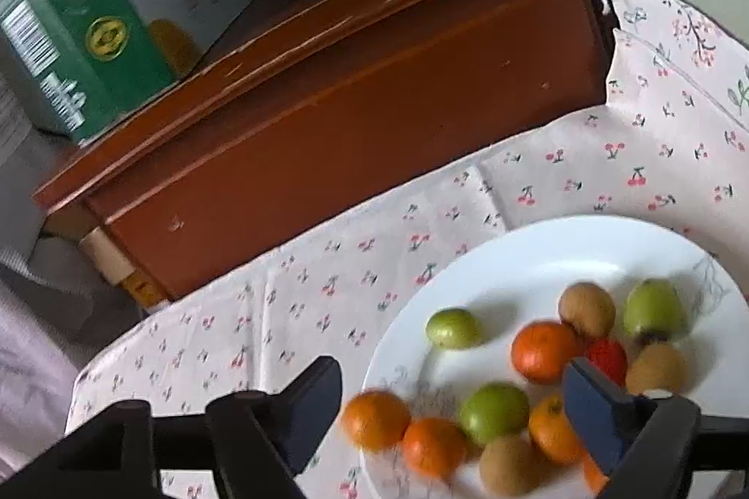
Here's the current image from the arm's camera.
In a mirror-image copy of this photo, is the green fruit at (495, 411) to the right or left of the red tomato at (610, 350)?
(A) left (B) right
(B) right
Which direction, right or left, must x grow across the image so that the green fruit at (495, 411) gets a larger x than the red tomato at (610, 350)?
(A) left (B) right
(A) left
